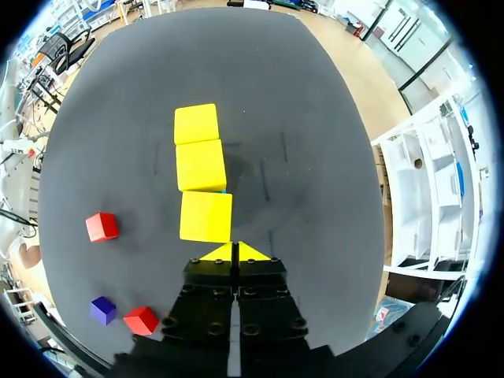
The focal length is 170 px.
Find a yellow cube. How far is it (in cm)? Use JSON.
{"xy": [205, 212], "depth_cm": 9.7}
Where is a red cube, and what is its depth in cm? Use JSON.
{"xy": [102, 224], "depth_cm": 13.5}
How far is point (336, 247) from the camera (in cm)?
18.3
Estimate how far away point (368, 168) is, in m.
0.21
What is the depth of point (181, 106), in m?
0.20
